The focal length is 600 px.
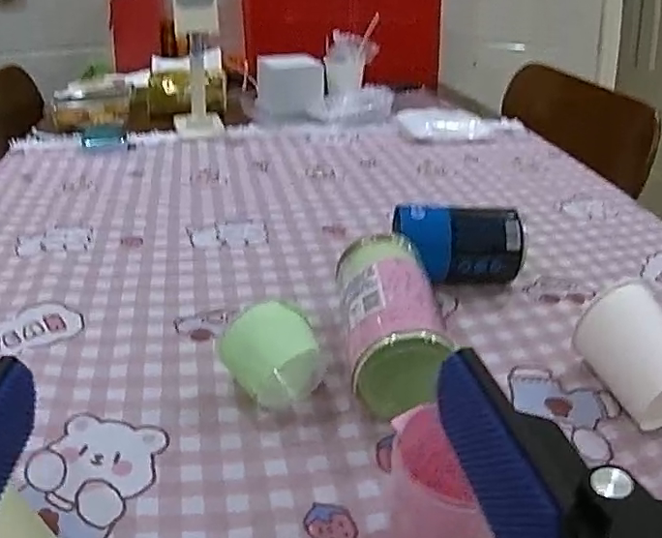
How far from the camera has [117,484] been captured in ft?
1.003

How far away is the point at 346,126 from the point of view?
926 millimetres

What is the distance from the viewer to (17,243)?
541 mm

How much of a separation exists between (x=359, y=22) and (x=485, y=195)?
0.614 meters

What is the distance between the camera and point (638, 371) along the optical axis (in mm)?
348

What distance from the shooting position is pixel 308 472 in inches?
12.98

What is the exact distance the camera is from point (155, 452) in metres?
0.332

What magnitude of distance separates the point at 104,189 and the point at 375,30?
72.7cm

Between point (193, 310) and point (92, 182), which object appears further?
point (92, 182)

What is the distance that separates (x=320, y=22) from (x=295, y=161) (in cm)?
49.4

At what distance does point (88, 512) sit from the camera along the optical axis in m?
0.285

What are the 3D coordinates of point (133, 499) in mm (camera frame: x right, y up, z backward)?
(-104, -130, -298)

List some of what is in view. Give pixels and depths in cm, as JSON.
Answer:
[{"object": "blue can", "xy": [462, 243], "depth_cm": 48.4}, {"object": "pink-green canister", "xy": [389, 325], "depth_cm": 35.0}, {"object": "white paper cup", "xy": [636, 354], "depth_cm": 35.3}, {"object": "green cup", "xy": [273, 354], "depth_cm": 34.9}]

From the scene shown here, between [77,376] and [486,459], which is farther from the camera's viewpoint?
[77,376]

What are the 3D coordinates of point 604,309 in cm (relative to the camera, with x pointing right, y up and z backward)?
(19.0, -3.1, -38.3)

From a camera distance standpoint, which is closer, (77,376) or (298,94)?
(77,376)

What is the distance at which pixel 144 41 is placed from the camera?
1.099 metres

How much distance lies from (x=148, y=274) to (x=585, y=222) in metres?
0.480
